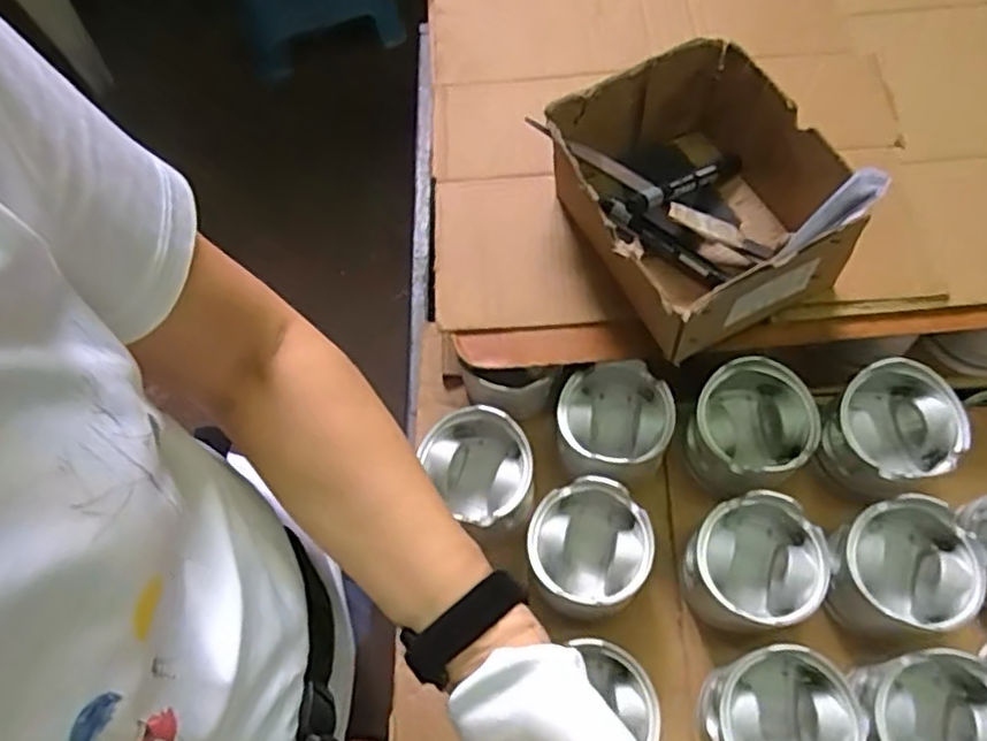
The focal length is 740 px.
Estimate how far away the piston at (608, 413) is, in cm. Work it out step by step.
Edges: (627, 359), (626, 483)
Real span ≈ 10.4 cm
Span in pixels = √((627 - 626)² + (483 - 359)²) = 124 px
Depth = focal length · real span / span in pixels = 740 · 10.4 / 124 = 62.1 cm
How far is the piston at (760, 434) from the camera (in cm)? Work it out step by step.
Edges: (749, 355), (749, 490)
Real span ≈ 10.9 cm
Span in pixels = 490 - 355 = 135 px
Depth = focal length · real span / span in pixels = 740 · 10.9 / 135 = 59.7 cm
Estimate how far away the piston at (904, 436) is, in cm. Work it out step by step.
Edges: (821, 431), (972, 431)
Real span ≈ 12.1 cm
Span in pixels = 972 - 821 = 151 px
Depth = focal length · real span / span in pixels = 740 · 12.1 / 151 = 59.3 cm
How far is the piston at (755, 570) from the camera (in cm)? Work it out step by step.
Edges: (681, 563), (830, 563)
Real span ≈ 11.2 cm
Span in pixels = 830 - 681 = 149 px
Depth = focal length · real span / span in pixels = 740 · 11.2 / 149 = 55.6 cm
